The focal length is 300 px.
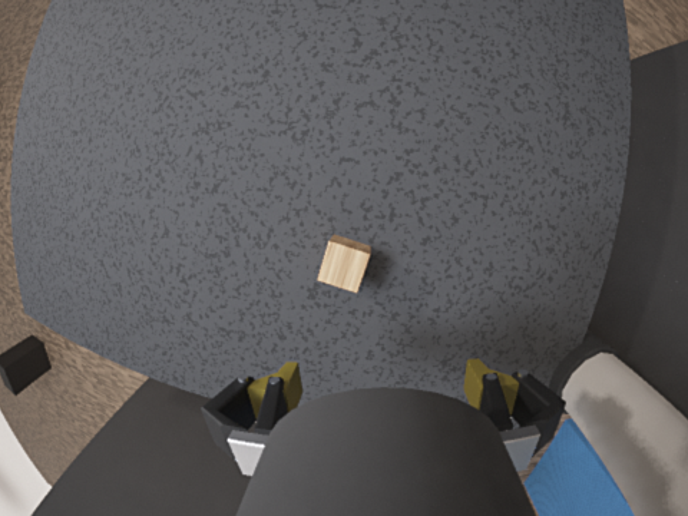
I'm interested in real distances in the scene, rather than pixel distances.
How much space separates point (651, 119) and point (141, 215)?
2.582 ft

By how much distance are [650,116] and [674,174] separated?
0.450ft

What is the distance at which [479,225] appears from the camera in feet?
0.70

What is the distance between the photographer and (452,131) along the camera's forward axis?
0.652 ft

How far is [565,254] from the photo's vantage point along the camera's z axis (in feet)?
0.69

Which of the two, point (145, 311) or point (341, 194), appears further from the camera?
point (145, 311)

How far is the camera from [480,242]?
0.22 metres

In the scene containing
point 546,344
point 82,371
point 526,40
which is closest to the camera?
point 526,40

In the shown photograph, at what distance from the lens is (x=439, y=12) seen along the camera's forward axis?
0.573ft

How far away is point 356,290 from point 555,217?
0.577 ft

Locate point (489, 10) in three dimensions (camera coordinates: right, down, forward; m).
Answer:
(0.112, -0.207, 0.168)

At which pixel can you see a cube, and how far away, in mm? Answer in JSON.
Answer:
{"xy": [344, 263], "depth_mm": 200}

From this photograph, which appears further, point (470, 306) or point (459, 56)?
point (470, 306)

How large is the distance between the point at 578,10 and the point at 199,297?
448 mm

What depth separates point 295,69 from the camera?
0.646ft

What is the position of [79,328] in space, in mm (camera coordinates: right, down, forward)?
(-345, 89, 278)

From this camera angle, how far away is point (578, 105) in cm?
17.9

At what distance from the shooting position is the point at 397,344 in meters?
0.24
